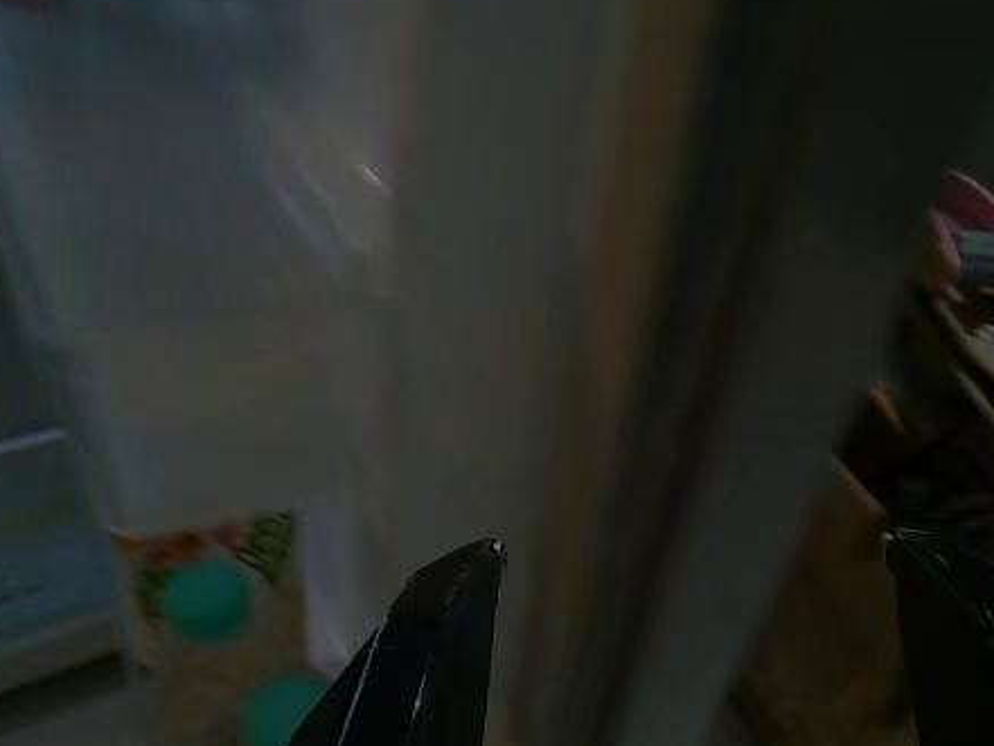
### How wide is the green cap located at [206, 596] from the gripper's point of view (cm)? Return JSON.
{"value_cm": 2.6}

